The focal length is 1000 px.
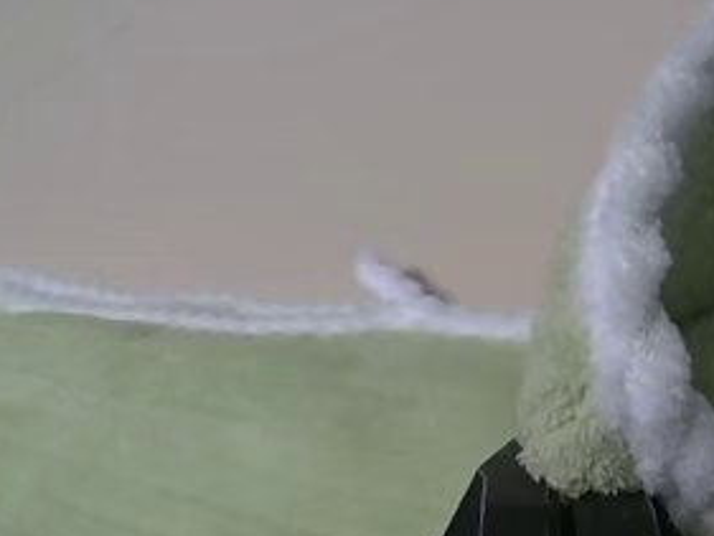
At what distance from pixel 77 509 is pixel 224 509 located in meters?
0.057

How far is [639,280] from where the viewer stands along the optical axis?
0.345 ft

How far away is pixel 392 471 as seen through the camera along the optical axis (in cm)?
23.6

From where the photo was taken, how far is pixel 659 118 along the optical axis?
4.54 inches

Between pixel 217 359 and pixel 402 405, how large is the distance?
71 millimetres

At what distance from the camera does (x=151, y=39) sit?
20.88 inches

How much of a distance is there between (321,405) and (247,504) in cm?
3.2

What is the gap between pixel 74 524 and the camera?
285 millimetres

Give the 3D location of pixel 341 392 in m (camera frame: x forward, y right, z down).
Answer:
(0.262, -0.004, 0.033)

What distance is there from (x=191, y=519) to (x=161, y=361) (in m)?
0.064

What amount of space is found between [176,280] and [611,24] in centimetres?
17.3

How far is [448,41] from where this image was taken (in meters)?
0.385

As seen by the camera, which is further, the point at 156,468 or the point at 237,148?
the point at 237,148

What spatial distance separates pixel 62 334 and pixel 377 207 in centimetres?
11.7

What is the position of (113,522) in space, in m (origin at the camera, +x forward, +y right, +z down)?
(0.277, -0.067, 0.071)

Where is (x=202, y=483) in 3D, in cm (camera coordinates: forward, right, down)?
(26.8, -4.1, 5.8)

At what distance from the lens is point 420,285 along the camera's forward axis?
0.291 m

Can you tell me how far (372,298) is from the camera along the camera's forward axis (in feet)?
0.970

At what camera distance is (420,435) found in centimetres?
23.9
